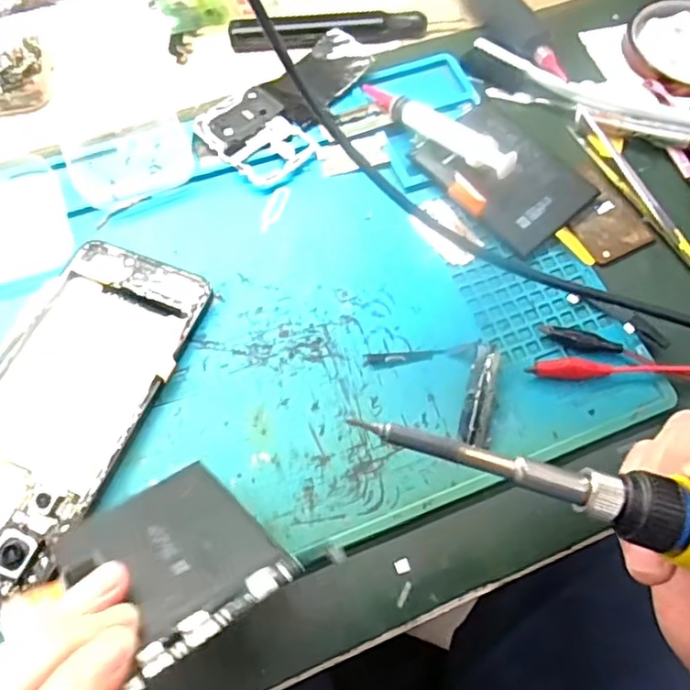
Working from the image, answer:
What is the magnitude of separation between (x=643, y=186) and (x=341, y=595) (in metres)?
0.26

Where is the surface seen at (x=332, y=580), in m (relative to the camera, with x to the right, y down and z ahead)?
(-0.005, 0.096, 0.266)

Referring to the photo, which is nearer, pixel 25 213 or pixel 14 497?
pixel 14 497

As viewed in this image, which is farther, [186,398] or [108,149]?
[108,149]

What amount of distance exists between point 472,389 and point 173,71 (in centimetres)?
27.4

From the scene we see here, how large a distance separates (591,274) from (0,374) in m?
0.29

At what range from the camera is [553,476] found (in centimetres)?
17.0

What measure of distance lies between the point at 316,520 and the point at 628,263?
0.688 ft

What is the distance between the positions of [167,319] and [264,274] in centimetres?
5.4

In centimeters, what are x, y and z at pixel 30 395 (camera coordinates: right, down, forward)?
(-14.1, 2.2, 28.9)

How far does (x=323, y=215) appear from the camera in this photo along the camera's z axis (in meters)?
0.34

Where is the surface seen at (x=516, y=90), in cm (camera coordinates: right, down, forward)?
(10.5, -15.6, 38.2)

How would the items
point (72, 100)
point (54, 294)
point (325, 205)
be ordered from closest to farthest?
point (54, 294)
point (325, 205)
point (72, 100)

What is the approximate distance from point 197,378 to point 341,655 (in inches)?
5.25

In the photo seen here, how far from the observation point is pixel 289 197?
1.129 ft

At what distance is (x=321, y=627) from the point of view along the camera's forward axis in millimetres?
259

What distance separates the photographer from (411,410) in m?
0.30

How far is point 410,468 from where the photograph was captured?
0.927 feet

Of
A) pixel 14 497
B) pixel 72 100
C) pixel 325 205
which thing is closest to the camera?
pixel 14 497

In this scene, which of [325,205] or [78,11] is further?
[78,11]

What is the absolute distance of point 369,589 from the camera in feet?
0.87

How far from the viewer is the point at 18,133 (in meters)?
0.37

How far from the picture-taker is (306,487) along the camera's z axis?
0.28 m
